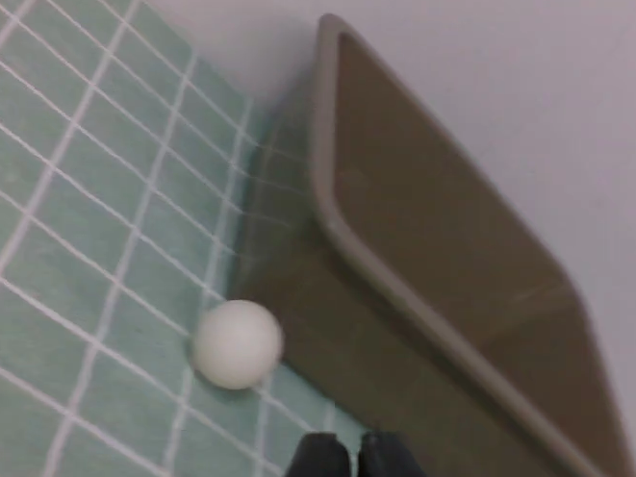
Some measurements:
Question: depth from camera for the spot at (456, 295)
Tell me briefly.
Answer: 0.627 meters.

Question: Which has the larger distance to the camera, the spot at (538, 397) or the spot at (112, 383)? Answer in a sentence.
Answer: I'd go with the spot at (538, 397).

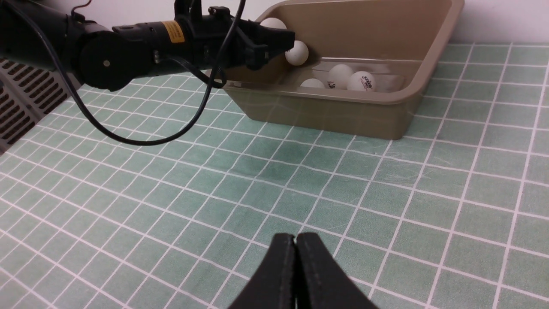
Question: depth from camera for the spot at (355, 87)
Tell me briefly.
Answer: 0.521 meters.

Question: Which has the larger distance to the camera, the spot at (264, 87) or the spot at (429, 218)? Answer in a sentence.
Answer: I'd go with the spot at (264, 87).

